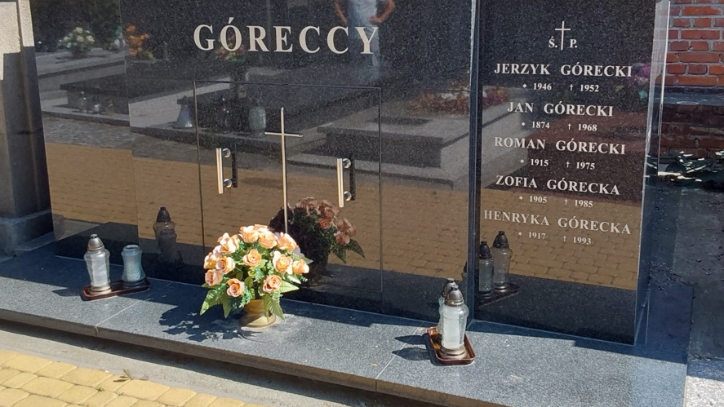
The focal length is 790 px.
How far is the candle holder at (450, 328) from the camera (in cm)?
296.8
